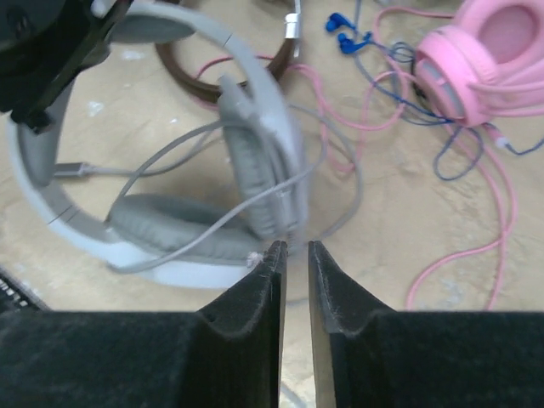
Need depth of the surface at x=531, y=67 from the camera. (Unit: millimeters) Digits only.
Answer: 263
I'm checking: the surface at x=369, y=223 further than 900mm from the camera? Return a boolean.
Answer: false
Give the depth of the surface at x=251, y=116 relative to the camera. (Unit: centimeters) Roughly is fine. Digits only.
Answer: 23
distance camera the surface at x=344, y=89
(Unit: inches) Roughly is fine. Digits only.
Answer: 16
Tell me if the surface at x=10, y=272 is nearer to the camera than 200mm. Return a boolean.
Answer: false
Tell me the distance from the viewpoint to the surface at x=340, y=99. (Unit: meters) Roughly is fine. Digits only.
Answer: 0.41
